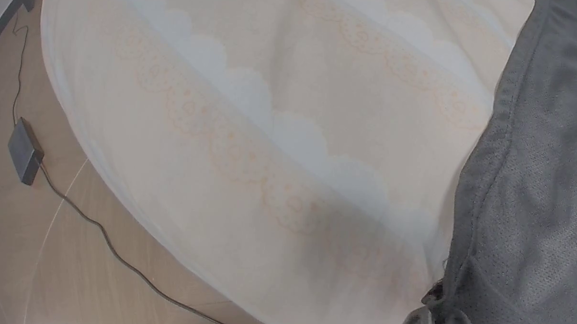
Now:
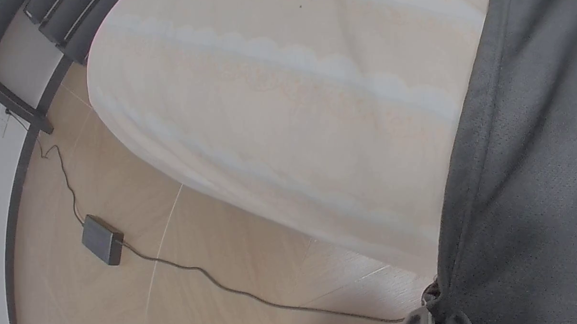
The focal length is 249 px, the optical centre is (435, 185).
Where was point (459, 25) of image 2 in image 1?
[439, 79]
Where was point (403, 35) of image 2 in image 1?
[357, 69]
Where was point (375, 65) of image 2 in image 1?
[296, 103]
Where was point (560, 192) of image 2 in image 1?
out of view
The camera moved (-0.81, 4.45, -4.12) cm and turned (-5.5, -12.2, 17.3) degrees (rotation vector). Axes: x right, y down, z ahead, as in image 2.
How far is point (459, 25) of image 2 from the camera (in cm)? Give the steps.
Match in image 1: (439, 79)
Lens distortion: too large to triangulate
Depth by eye ≈ 15.0 cm
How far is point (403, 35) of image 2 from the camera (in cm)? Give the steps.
Match in image 1: (357, 69)
Lens distortion: too large to triangulate
Depth by eye ≈ 14.4 cm
